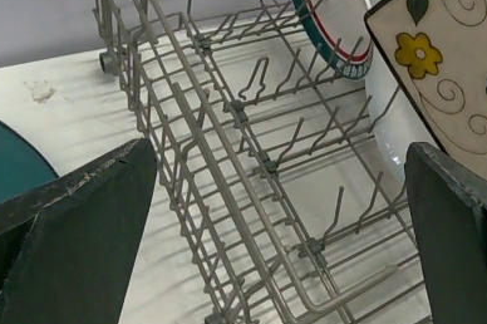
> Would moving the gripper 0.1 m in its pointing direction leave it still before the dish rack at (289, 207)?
Yes
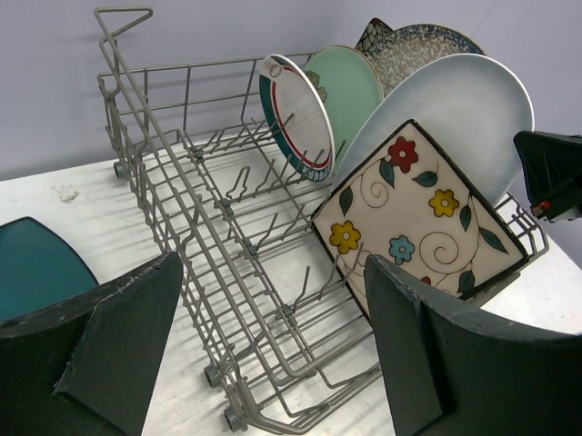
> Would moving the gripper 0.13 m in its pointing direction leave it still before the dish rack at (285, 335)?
No
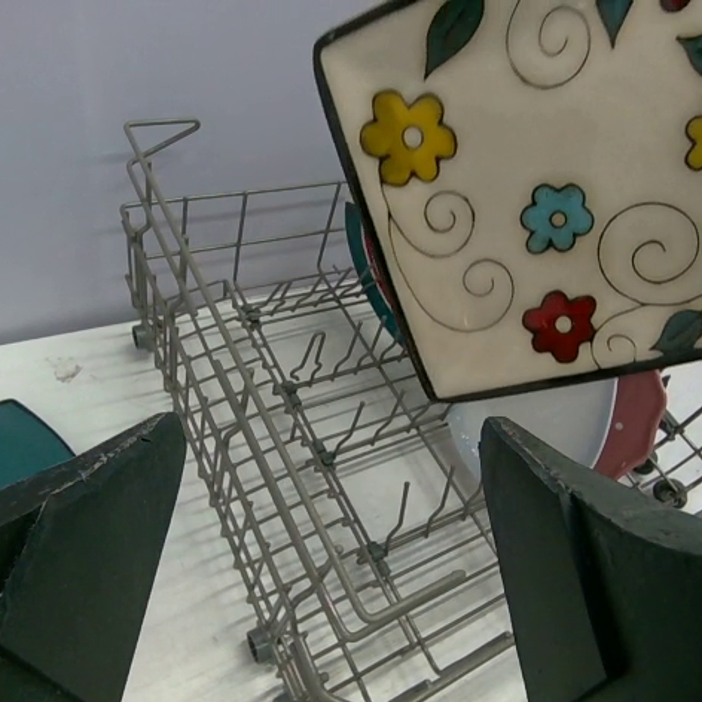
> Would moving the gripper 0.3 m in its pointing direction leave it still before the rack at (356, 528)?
No
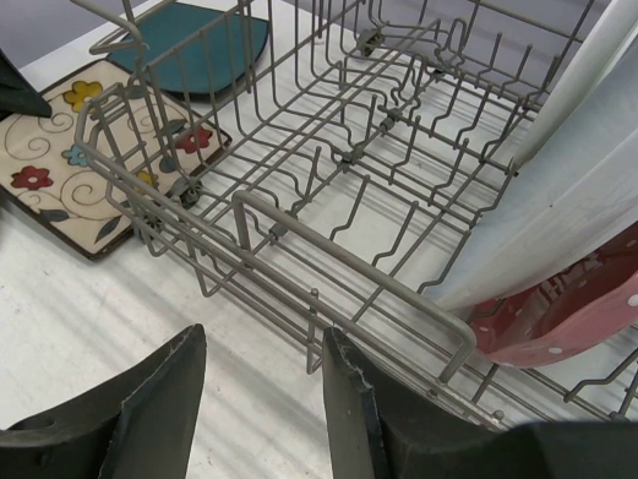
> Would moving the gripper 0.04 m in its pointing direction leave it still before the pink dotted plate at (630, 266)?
Yes
